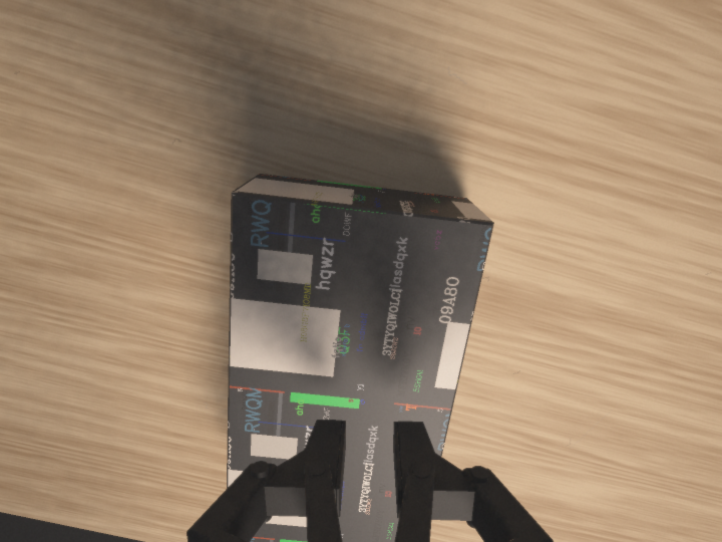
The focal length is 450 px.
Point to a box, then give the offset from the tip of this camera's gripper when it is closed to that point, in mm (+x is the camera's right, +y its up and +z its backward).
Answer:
[346,329], offset (-8, 32, -6)

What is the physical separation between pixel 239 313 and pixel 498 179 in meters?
0.11

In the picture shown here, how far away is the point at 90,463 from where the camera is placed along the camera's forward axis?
0.720 ft

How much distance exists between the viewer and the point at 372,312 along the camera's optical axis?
0.15 meters

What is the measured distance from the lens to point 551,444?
213 millimetres

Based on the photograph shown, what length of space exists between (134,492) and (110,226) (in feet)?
0.45

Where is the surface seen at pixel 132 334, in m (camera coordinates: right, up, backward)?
(-0.099, -0.028, -0.195)

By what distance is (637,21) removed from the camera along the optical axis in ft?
0.50

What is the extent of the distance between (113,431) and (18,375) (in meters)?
0.05

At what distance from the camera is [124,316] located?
19.2 cm

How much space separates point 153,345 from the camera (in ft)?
0.65

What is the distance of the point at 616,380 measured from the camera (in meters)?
0.20

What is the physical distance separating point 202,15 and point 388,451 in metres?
0.17

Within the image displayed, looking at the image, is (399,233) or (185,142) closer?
(399,233)

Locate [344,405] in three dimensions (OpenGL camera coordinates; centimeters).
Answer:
(-0.6, -4.8, -15.9)

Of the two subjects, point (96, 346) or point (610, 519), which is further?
point (610, 519)

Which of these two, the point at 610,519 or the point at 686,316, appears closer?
the point at 686,316

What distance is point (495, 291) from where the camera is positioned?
0.19m
